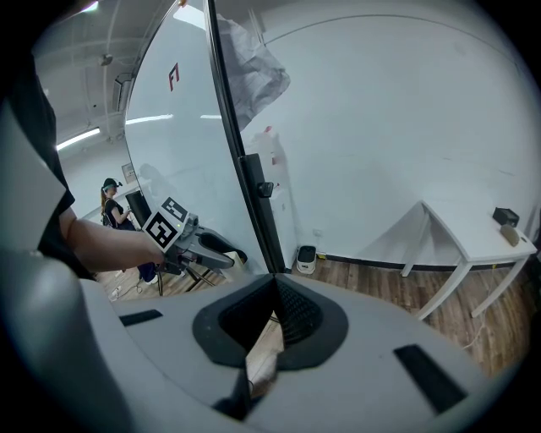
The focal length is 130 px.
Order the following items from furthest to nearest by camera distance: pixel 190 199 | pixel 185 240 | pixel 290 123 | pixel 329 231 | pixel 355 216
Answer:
pixel 329 231, pixel 355 216, pixel 290 123, pixel 190 199, pixel 185 240

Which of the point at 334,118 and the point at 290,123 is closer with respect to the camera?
the point at 334,118

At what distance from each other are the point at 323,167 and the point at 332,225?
1.713 feet

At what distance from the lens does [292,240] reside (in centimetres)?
123.9

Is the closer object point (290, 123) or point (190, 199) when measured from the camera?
point (190, 199)

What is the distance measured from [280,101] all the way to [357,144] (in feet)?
2.206

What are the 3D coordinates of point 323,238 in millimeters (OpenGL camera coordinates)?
(505, -240, -1192)

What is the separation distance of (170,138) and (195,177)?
0.146 metres

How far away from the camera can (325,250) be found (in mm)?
1244

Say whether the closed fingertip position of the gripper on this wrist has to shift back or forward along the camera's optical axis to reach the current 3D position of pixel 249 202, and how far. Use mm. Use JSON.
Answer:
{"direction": "forward", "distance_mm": 105}

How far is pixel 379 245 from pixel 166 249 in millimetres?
1420

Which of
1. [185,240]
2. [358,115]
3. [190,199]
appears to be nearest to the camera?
[185,240]

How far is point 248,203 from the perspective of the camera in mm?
219

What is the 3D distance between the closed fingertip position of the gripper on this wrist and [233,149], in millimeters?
183

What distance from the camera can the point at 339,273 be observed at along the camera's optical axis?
43.37 inches

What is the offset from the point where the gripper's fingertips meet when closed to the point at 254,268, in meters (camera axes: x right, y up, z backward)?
(-0.044, -0.102, -0.235)

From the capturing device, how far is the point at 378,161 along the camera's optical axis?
2.312 ft

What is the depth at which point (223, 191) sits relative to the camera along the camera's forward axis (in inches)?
9.99

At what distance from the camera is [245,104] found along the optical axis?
0.170m

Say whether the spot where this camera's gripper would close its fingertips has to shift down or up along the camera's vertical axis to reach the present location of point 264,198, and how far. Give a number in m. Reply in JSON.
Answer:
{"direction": "up", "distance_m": 0.078}

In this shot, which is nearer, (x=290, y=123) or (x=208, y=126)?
(x=208, y=126)

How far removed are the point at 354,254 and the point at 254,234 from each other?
125.6cm

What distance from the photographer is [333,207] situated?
101.5 cm

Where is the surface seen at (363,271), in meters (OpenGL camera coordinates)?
(0.894, -0.572, -1.033)

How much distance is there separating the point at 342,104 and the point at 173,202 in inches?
42.55

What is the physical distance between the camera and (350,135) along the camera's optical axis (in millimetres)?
724

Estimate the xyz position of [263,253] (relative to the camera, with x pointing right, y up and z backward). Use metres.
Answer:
(-0.019, -0.088, -0.275)
